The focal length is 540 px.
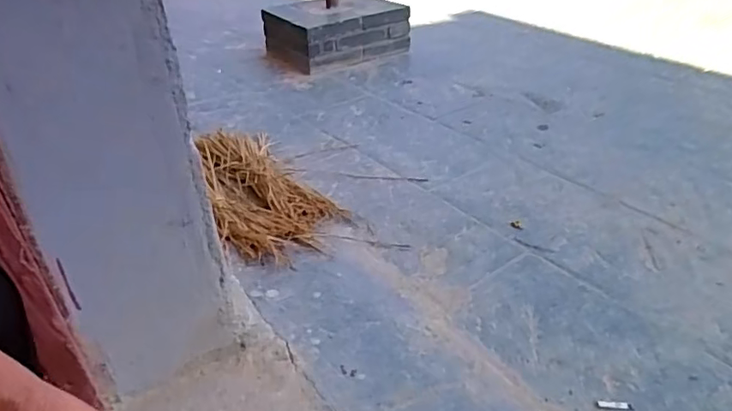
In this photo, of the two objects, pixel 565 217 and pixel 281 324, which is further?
pixel 565 217

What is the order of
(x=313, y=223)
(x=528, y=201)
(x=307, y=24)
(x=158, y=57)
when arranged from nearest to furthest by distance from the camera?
1. (x=158, y=57)
2. (x=313, y=223)
3. (x=528, y=201)
4. (x=307, y=24)

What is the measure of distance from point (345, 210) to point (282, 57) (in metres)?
1.020

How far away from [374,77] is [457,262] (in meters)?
1.011

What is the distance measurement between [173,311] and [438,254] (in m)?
0.545

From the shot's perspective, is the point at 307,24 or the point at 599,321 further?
the point at 307,24

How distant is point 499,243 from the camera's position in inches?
43.93

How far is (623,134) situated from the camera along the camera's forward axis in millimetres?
1512

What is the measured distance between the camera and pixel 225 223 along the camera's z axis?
1093mm

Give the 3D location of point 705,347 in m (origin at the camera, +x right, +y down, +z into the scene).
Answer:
(0.547, 0.228, 0.874)

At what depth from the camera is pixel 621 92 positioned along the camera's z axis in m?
1.766

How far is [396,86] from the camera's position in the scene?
1850mm

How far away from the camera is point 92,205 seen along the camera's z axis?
0.637 metres

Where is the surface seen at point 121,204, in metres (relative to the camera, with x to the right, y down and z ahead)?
(-0.289, -0.002, 0.641)

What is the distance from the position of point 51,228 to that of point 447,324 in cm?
60.5

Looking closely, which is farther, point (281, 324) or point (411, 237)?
point (411, 237)

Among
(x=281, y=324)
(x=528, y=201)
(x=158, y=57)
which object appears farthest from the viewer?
(x=528, y=201)

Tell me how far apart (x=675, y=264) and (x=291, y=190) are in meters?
0.777

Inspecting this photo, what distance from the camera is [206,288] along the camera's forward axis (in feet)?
2.347

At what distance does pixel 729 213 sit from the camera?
1189 mm

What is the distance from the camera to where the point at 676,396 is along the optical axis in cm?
79.6

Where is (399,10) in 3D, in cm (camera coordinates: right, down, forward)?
(12.8, -75.4, 209.7)

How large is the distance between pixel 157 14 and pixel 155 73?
0.057 m
